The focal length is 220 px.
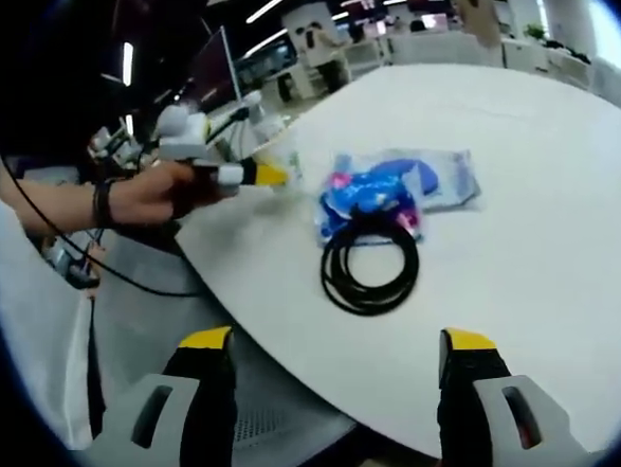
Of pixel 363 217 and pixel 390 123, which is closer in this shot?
pixel 363 217

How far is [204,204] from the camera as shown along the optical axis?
295 mm

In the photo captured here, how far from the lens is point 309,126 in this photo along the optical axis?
0.578 meters

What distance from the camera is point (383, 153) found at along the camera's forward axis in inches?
12.78

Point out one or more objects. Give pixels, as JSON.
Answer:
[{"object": "table", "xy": [552, 249]}]

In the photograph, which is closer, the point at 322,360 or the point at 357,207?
the point at 322,360

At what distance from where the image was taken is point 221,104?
539 millimetres

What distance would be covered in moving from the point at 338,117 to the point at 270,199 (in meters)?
0.329

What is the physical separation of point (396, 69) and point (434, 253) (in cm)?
99.1

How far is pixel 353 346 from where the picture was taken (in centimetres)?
18.1

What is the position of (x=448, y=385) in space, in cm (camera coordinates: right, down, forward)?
(5.5, 6.4, 6.3)

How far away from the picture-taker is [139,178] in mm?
211

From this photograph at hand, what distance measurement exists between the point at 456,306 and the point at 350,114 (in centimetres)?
53.0

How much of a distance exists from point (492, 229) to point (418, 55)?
1.091 m

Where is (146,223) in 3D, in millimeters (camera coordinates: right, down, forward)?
(-213, -12, 233)

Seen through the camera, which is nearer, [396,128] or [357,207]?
[357,207]

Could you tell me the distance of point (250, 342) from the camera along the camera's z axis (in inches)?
9.30

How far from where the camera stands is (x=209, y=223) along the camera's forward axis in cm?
45.0
